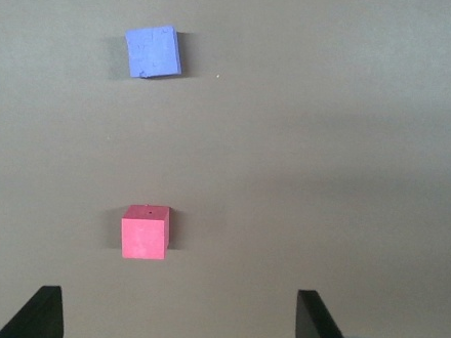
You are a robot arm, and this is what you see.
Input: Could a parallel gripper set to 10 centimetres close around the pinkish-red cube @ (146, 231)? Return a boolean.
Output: True
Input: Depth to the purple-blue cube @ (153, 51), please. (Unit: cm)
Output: 50.3 centimetres
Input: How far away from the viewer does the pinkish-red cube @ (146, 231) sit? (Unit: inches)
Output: 21.8 inches
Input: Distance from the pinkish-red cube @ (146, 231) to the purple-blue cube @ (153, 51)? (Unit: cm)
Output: 24.3 centimetres
